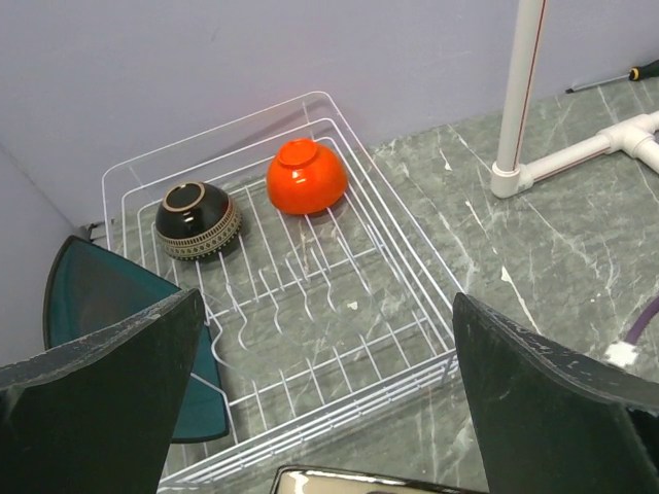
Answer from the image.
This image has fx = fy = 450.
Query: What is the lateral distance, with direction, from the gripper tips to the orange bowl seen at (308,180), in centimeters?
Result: Compared with the fingertips, the orange bowl seen at (308,180) sits off to the side by 4.3 cm left.
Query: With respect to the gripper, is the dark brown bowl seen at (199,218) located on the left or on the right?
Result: Horizontally, the dark brown bowl seen at (199,218) is offset from the gripper to the left.
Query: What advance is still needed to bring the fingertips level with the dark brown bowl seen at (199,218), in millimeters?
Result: In the pointing direction, the distance still to close between the jaws and the dark brown bowl seen at (199,218) is 287 mm.
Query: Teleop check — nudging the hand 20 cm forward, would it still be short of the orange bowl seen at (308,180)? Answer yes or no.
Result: Yes
